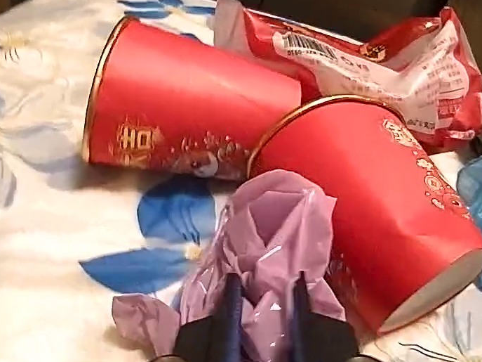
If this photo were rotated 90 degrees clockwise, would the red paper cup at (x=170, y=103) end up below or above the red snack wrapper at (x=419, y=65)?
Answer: above
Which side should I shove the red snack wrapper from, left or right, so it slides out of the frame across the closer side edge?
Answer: left
